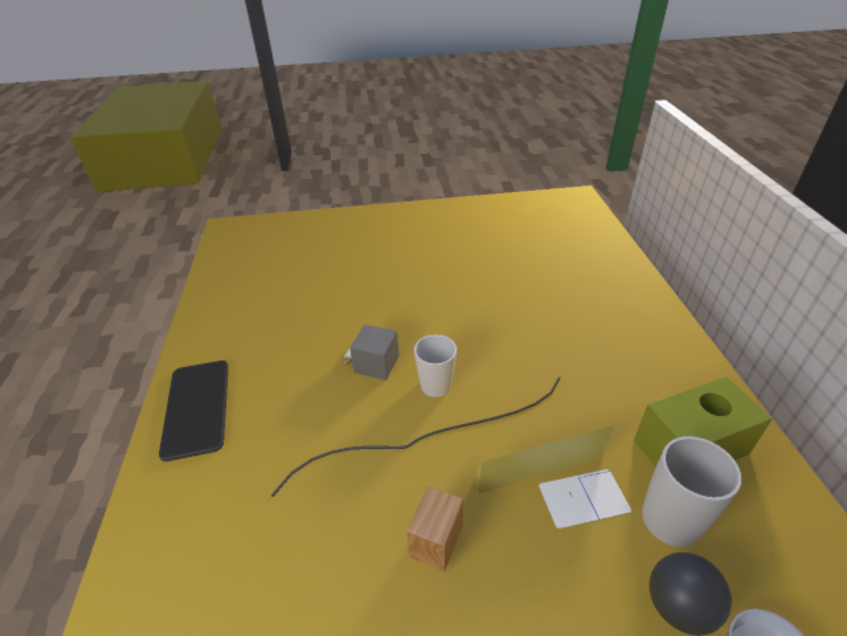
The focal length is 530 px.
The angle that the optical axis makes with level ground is 41°.
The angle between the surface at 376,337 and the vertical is 90°.
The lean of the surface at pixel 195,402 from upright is 90°.
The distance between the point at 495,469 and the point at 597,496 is 121 mm.
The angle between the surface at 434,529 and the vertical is 90°.
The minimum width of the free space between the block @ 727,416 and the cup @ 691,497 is 7 mm.
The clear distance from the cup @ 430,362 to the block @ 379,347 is 42 mm.
